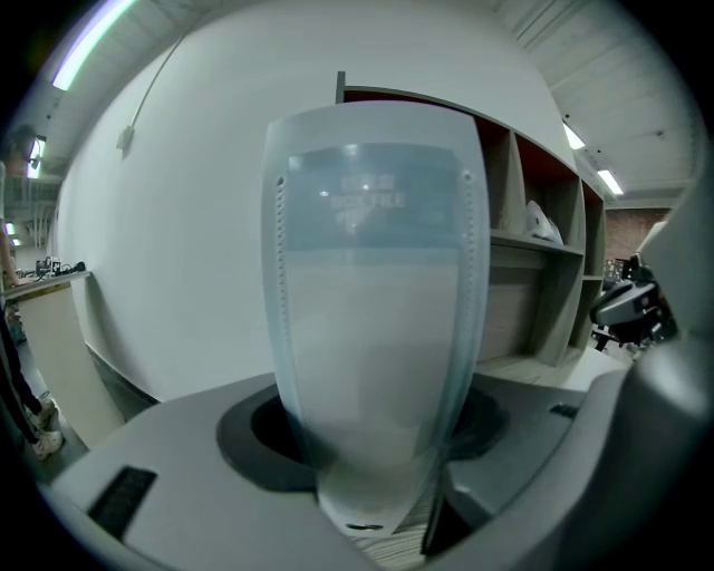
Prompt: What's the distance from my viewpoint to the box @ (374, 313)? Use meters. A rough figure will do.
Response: Depth: 0.06m.

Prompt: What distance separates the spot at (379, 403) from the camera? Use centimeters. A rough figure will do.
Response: The spot at (379, 403) sits about 6cm away.

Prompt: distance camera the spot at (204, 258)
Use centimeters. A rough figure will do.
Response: I'd say 32cm.

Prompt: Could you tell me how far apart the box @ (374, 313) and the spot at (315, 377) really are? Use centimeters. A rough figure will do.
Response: Estimated: 4cm.

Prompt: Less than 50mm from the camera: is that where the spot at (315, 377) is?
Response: No.

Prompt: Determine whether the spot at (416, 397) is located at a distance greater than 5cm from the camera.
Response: Yes.

